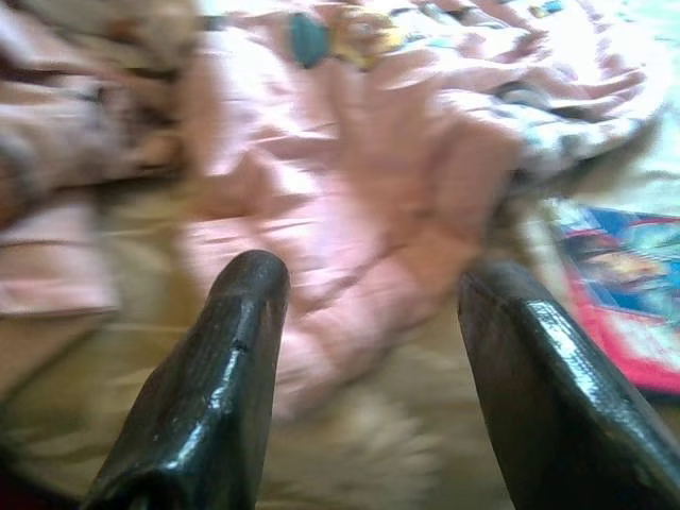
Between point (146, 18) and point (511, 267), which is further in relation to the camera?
point (146, 18)

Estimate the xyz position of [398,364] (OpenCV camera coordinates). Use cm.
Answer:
(3.5, 6.6, 25.5)

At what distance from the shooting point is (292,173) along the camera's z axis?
282 millimetres

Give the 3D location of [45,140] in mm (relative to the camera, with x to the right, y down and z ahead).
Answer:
(-171, -66, 247)

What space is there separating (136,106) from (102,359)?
0.574 feet

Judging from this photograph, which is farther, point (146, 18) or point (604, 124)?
point (604, 124)

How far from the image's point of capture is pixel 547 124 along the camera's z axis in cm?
36.4

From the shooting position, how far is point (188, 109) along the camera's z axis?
0.284 m

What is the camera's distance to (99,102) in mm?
278

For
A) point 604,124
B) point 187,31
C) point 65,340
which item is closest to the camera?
point 65,340

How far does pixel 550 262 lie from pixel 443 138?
10.9cm

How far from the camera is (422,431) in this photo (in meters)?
0.244

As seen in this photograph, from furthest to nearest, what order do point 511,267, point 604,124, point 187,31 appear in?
point 604,124 > point 187,31 > point 511,267

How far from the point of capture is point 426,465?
24.4 cm

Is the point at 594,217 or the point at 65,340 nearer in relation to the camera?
the point at 65,340

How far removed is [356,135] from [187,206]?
0.136 metres

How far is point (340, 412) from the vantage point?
0.802 ft

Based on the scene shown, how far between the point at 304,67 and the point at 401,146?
0.121m

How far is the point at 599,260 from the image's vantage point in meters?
0.295

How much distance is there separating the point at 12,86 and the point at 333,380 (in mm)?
256

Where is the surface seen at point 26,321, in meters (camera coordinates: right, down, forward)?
(-0.175, 0.037, 0.236)

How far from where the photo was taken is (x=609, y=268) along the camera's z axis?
292 millimetres

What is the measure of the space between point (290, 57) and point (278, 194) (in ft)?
0.513
